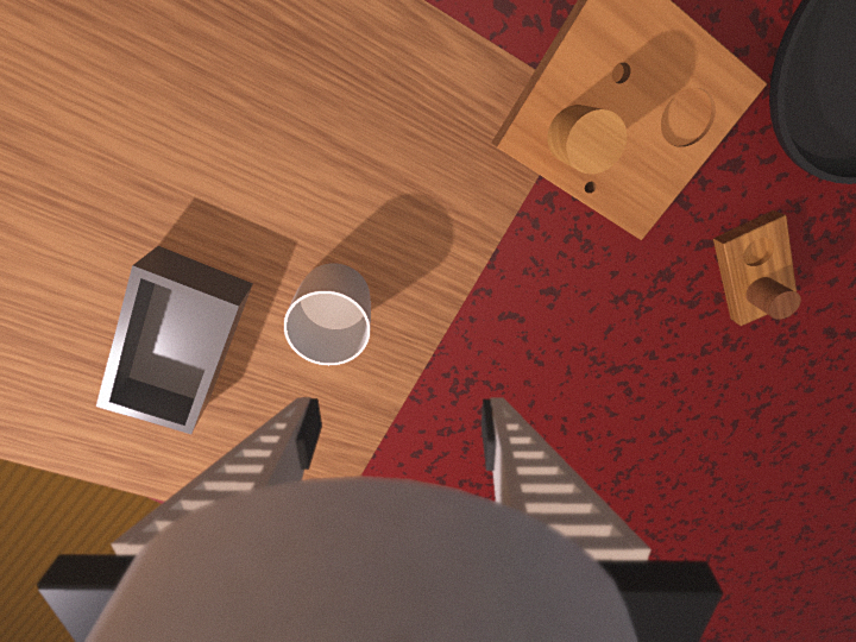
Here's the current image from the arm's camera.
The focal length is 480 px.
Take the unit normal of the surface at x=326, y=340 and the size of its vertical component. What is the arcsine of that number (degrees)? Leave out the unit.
2
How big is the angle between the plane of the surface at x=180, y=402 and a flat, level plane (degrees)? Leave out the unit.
90
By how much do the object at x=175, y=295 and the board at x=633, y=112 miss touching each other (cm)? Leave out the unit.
15.4
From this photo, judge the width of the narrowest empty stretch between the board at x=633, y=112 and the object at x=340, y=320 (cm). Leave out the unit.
10.1
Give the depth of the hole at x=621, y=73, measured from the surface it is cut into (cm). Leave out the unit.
0.8
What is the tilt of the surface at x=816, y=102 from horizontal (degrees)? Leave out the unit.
0
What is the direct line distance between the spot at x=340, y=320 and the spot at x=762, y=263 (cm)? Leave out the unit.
25.2
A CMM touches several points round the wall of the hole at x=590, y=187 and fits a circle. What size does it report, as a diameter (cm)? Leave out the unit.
0.6
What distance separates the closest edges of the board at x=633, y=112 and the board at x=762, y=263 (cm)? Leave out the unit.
4.8
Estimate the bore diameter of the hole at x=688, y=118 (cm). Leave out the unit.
2.7
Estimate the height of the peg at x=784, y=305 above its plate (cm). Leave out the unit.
2.0
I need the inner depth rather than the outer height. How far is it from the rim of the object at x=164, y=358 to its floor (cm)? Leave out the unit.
2.5
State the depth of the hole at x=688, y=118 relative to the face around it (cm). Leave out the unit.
0.4
